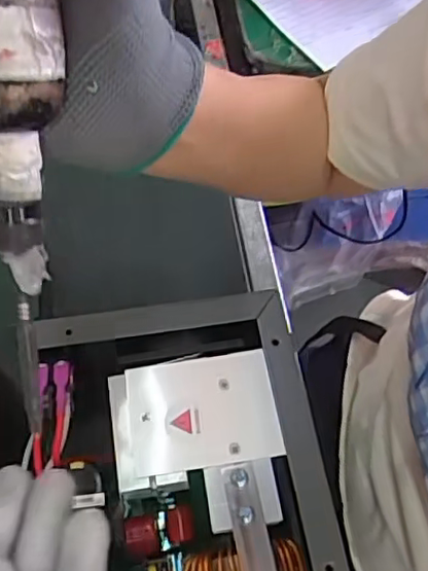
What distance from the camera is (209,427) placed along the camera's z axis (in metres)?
0.308

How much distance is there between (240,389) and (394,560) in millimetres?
227

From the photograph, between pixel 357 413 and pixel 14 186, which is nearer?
pixel 14 186

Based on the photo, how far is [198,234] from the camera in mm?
521

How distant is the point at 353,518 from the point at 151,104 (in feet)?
1.326

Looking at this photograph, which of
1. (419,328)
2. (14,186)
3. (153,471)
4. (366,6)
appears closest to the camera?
(14,186)

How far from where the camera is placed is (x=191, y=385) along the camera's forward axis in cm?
31.6

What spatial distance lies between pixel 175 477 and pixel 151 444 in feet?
0.060

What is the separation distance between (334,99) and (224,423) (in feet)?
0.645

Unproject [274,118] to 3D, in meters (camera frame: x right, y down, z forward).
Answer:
(0.031, -0.086, 0.318)

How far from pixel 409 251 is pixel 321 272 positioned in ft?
0.502

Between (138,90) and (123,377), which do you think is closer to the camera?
(138,90)

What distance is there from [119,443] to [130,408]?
0.017m

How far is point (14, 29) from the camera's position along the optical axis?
0.537 feet

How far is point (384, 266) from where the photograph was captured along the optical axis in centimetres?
111.8

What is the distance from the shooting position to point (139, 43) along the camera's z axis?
19.0cm

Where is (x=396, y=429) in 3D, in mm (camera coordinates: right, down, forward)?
(118, 92, 424)

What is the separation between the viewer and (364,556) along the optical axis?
0.493 metres

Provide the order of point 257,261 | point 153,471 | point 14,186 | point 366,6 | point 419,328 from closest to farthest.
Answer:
point 14,186 → point 153,471 → point 419,328 → point 257,261 → point 366,6

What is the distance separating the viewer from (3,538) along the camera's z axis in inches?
9.11

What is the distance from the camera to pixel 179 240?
520 mm

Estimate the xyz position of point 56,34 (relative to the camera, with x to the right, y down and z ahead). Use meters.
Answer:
(-0.046, -0.073, 0.174)

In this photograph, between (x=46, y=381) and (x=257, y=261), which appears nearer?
(x=46, y=381)
